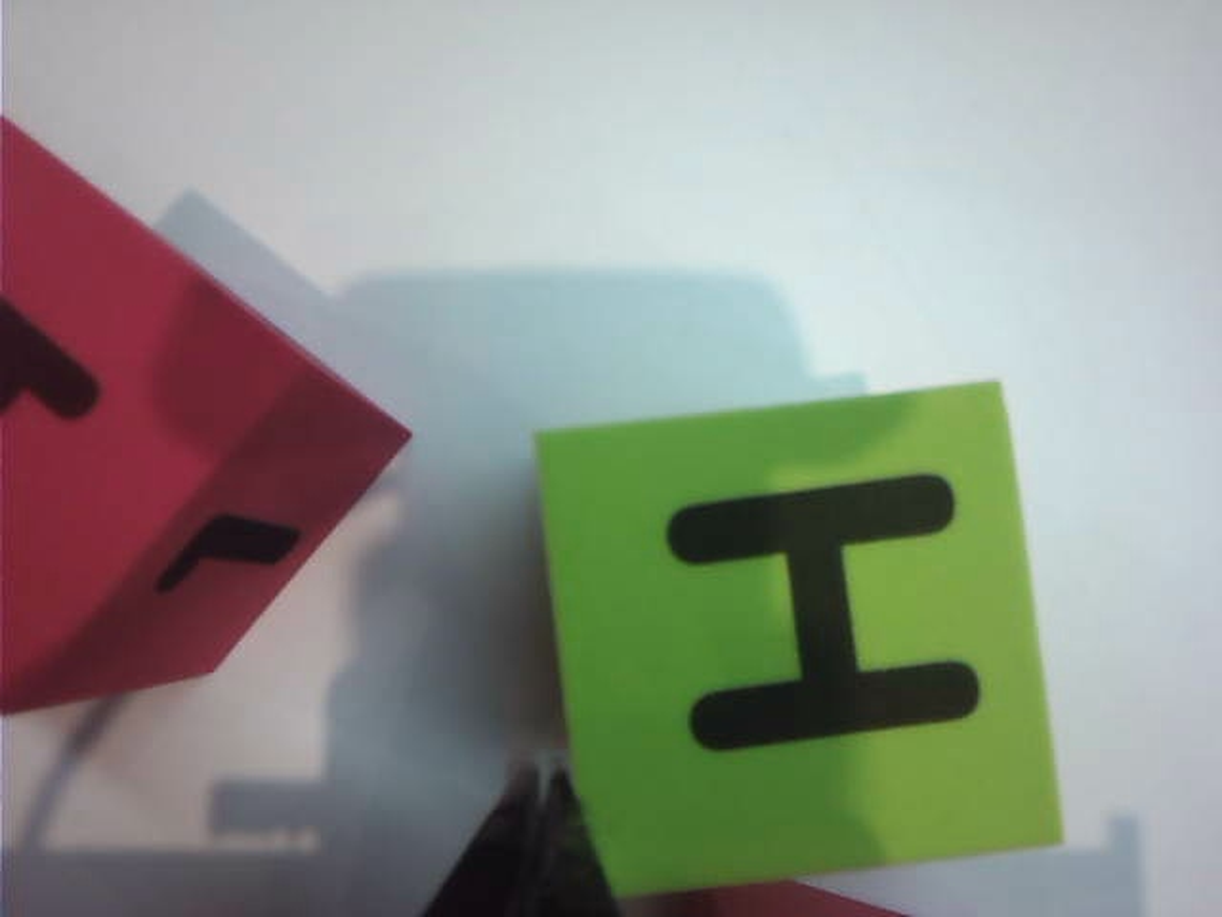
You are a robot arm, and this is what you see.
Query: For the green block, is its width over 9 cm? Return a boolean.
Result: False
